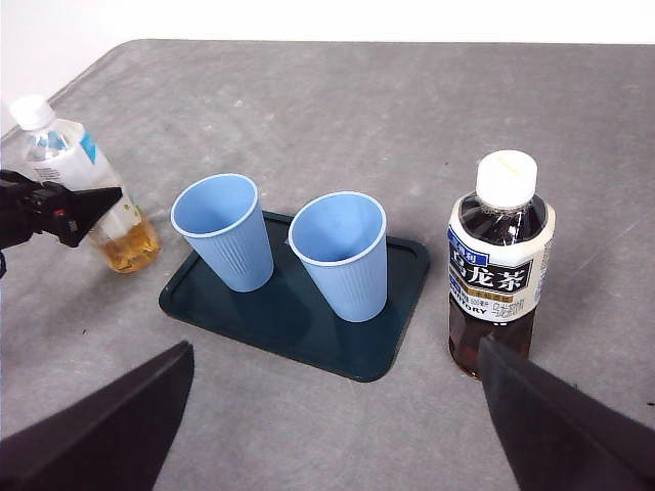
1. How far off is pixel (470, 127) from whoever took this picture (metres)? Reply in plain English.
The range from the camera to pixel (470, 127) is 0.599m.
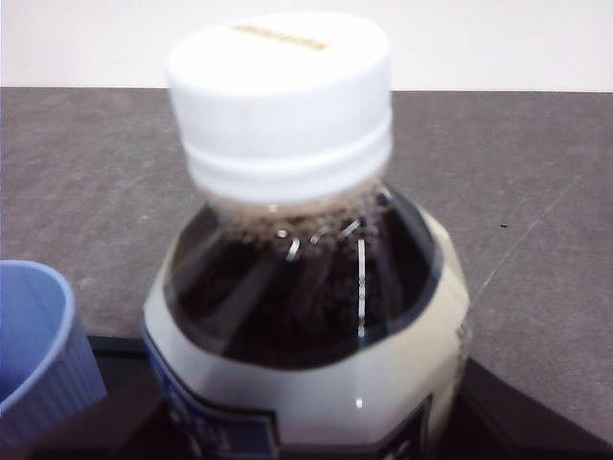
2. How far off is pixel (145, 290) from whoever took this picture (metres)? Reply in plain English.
The range from the camera to pixel (145, 290) is 0.304m.
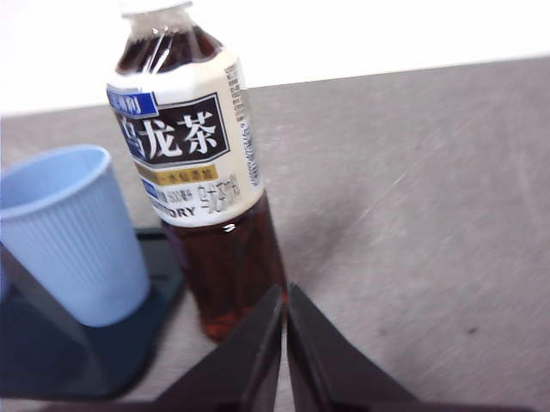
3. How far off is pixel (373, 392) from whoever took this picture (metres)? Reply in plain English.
The range from the camera to pixel (373, 392) is 0.068m.
